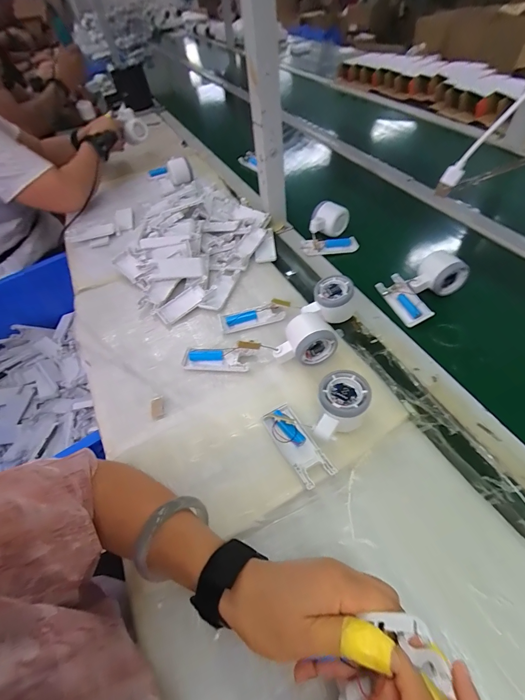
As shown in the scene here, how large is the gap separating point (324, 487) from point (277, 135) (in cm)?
60.6

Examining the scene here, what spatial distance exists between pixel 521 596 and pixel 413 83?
1.478 m

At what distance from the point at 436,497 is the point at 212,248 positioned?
536 mm

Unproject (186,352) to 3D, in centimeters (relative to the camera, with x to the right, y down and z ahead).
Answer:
(-11.2, 0.4, 49.7)

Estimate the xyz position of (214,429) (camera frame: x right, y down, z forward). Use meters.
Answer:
(-0.060, 0.099, 0.418)

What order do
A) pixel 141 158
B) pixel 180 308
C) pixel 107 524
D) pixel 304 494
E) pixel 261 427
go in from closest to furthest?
pixel 107 524
pixel 304 494
pixel 261 427
pixel 180 308
pixel 141 158

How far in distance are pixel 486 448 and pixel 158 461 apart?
380mm

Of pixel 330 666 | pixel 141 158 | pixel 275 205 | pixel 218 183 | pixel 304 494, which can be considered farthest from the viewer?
pixel 141 158

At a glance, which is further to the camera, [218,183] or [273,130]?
[218,183]

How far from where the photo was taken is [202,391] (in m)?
0.461

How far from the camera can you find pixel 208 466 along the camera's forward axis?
39.1cm

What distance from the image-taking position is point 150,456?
40.2cm

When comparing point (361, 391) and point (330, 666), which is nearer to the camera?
point (330, 666)

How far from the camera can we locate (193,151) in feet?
3.281

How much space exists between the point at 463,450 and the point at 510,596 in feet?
0.449

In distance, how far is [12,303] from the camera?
818 mm

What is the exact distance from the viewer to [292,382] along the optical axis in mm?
449

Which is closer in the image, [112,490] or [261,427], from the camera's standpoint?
[112,490]

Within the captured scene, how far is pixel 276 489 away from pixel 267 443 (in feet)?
0.178

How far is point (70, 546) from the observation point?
0.249 m

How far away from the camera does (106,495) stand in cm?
31.0

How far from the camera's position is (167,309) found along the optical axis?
56.4 centimetres

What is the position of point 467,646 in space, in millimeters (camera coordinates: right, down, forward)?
(173, 250, 283)
